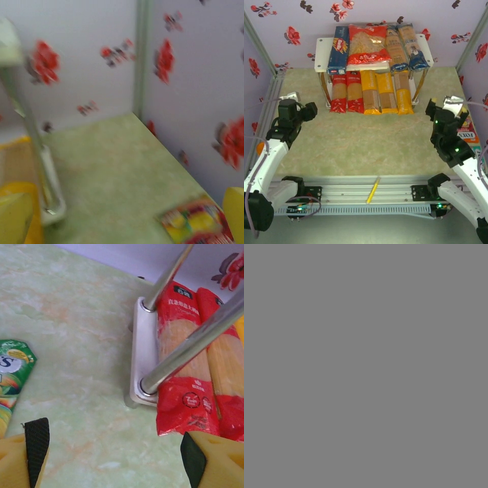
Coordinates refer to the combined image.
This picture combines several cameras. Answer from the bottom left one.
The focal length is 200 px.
- the pale green marbled counter at pixel <79, 345> z-depth (mm): 346
- real distance the long narrow red-ended spaghetti bags at pixel <183, 376> to the pale green marbled counter at pixel <79, 345> (mm): 183
- farther of the posts at pixel <216, 325> and the long narrow red-ended spaghetti bags at pixel <183, 376>: long narrow red-ended spaghetti bags
- larger camera distance point <224, 266> or point <231, 335>: point <224, 266>
